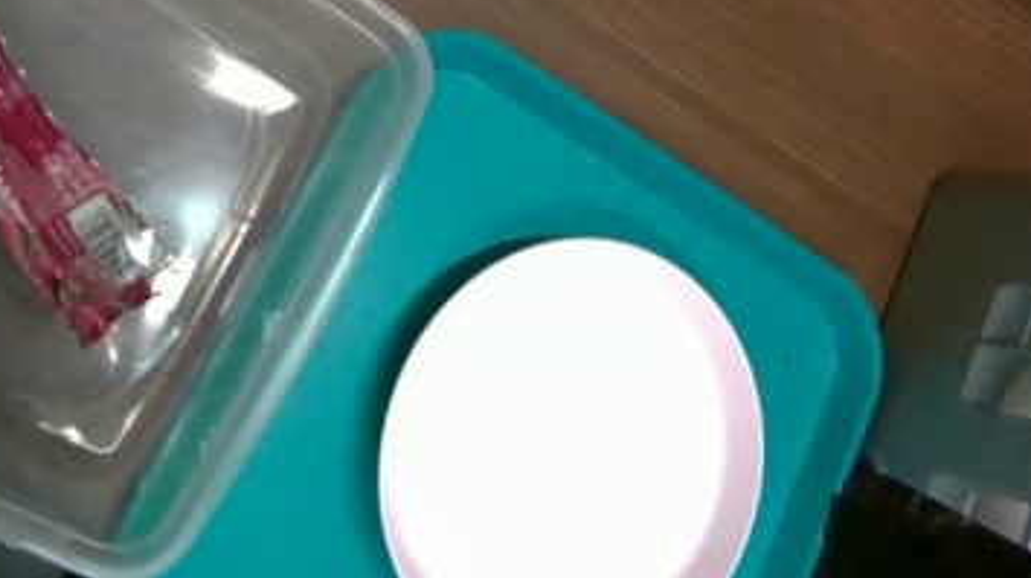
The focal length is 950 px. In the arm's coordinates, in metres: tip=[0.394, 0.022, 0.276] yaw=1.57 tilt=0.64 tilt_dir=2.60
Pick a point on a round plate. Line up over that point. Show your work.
Round plate: at (567, 460)
Where the gripper would land: (112, 323)
Offset right in the image: about 0.195 m
Offset up in the image: about -0.062 m
Image right, in the arm's axes = (cos(yaw), sin(yaw)) = (cos(1.57), sin(1.57)) = (0.001, 1.000)
Image up, in the arm's axes = (-sin(yaw), cos(yaw)) = (-1.000, 0.001)
Move = offset right * image right + offset up * image up = 0.195 * (0.001, 1.000) + (-0.062) * (-1.000, 0.001) = (0.062, 0.195) m
New position = tip + move = (0.394, 0.022) + (0.062, 0.195) = (0.456, 0.217) m
Length of the move = sqrt(0.062^2 + 0.195^2) = 0.205 m
Lined up before the move (within 0.02 m)? 0.205 >= 0.02, so no
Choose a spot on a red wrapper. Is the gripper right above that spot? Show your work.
Red wrapper: at (15, 161)
Where the gripper would land: (112, 323)
Offset right in the image: about -0.037 m
Offset up in the image: about 0.057 m
Image right, in the arm's axes = (cos(yaw), sin(yaw)) = (cos(1.57), sin(1.57)) = (0.001, 1.000)
Image up, in the arm's axes = (-sin(yaw), cos(yaw)) = (-1.000, 0.001)
Move = offset right * image right + offset up * image up = -0.037 * (0.001, 1.000) + 0.057 * (-1.000, 0.001) = (-0.057, -0.037) m
New position = tip + move = (0.394, 0.022) + (-0.057, -0.037) = (0.337, -0.015) m
Length of the move = sqrt((-0.057)^2 + (-0.037)^2) = 0.068 m
Lined up (within 0.02 m)? 0.068 >= 0.02, so no
